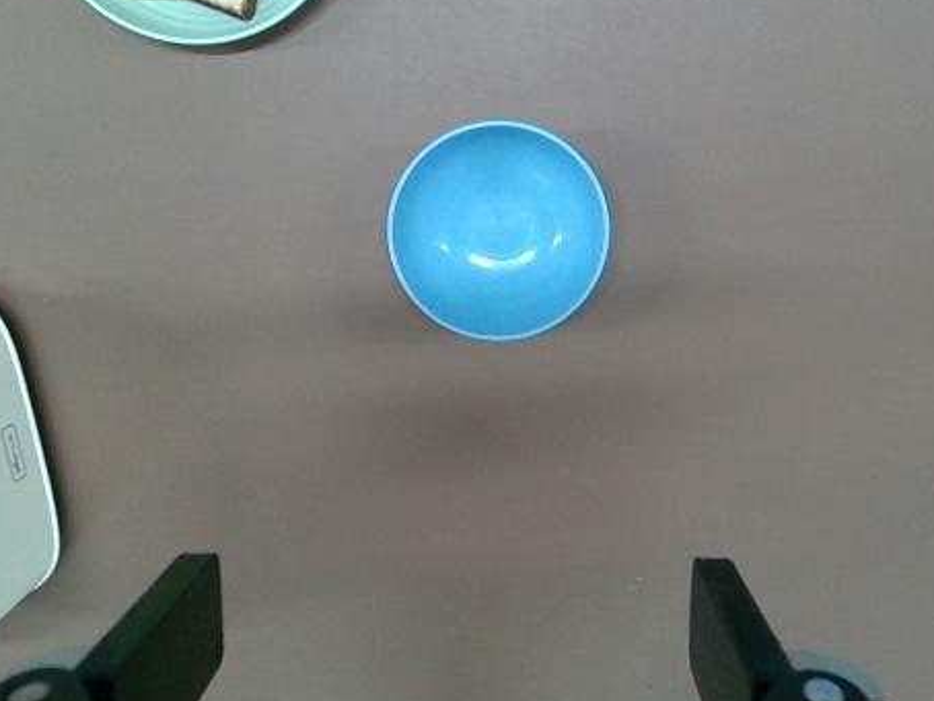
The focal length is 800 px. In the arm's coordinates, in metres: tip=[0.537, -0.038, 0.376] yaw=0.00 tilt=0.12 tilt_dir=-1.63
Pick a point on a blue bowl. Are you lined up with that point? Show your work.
Blue bowl: pixel (496, 233)
Spot straight below the gripper: (498, 250)
Error right in the image ≈ -0.001 m
Error up in the image ≈ 0.012 m
Image right, in the arm's axes = (cos(yaw), sin(yaw)) = (cos(0.00), sin(0.00)) = (1.000, 0.000)
Image up, in the arm's axes = (-sin(yaw), cos(yaw)) = (0.000, 1.000)
Move = error right · image right + error up · image up = -0.001 · (1.000, 0.000) + 0.012 · (0.000, 1.000) = (-0.001, 0.012) m
Goal = tip + move = (0.537, -0.038) + (-0.001, 0.012) = (0.536, -0.026) m
Length of the move = √((-0.001)² + 0.012²) = 0.012 m
Lined up (within 0.02 m)? 0.012 < 0.02, so yes
